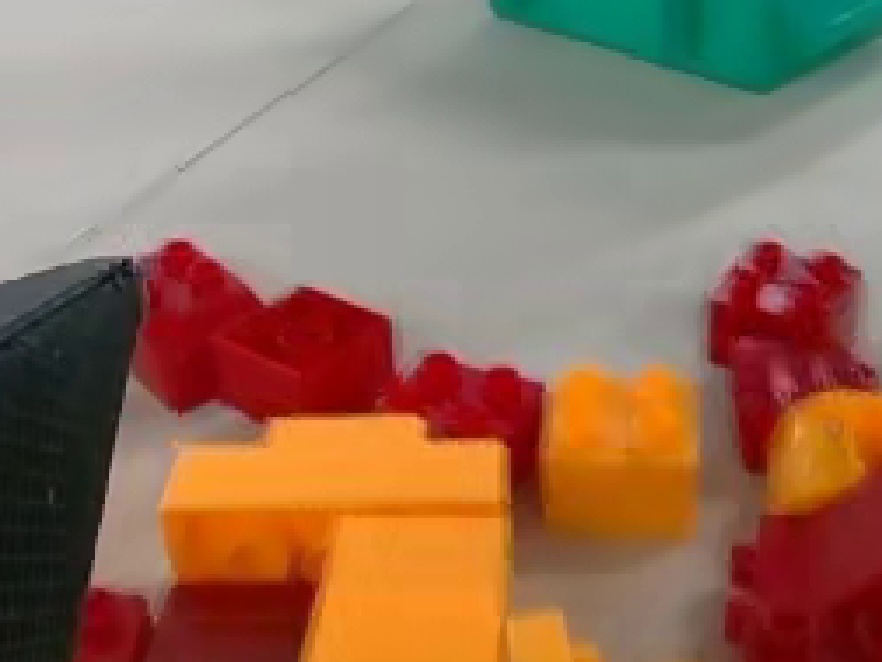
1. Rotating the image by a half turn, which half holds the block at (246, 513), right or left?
right
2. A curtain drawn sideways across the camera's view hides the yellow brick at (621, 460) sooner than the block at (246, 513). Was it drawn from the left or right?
right
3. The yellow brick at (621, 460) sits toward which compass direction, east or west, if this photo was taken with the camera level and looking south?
west
